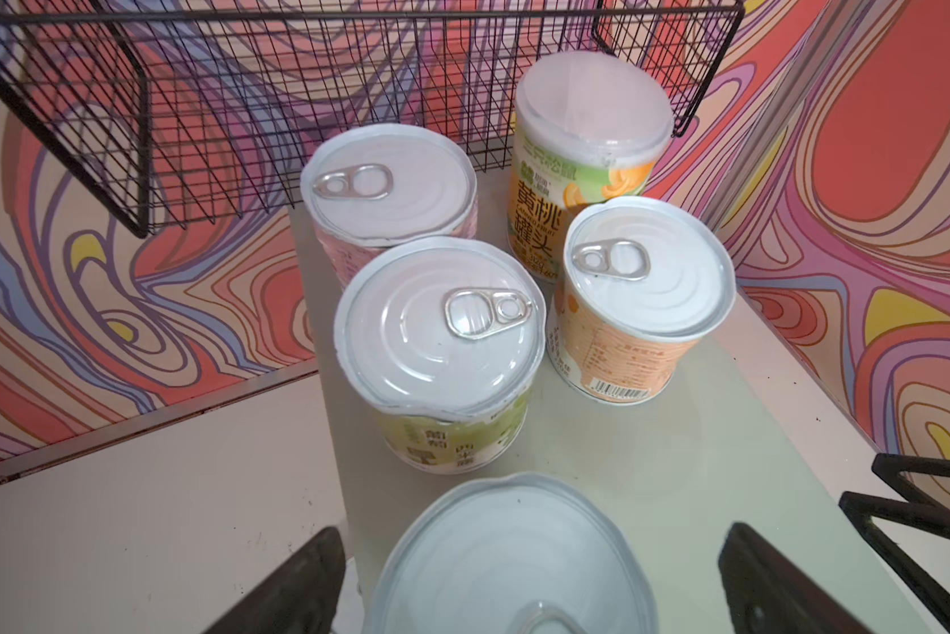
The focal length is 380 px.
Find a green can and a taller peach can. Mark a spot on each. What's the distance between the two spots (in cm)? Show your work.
Green can: pixel (439, 342), depth ≈ 13.5 cm
Taller peach can: pixel (589, 118), depth ≈ 16.8 cm
Gap in the image plane ≈ 10.9 cm
Depth gap = 16.8 − 13.5 = 3.3 cm
Straight-line distance = √(gap in the image plane² + depth gap²) = √(10.9² + 3.3²) = 11.4 cm
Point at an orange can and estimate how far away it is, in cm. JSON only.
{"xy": [641, 282], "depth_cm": 16.0}
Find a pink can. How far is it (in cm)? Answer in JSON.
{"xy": [388, 189], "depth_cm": 16.9}
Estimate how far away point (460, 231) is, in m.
0.173
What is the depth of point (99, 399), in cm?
47.1
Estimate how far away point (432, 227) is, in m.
0.164
